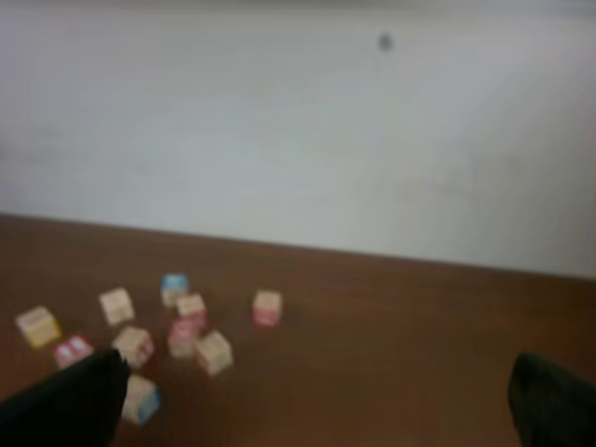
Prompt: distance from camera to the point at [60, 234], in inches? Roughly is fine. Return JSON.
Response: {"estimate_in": 29}

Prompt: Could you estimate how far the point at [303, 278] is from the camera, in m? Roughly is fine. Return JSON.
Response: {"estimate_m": 0.63}

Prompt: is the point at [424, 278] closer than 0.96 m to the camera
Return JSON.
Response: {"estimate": true}

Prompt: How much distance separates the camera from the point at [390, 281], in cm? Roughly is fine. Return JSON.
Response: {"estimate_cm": 63}

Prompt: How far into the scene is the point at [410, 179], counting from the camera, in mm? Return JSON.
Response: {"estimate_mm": 607}

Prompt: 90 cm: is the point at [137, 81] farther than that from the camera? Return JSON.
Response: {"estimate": false}

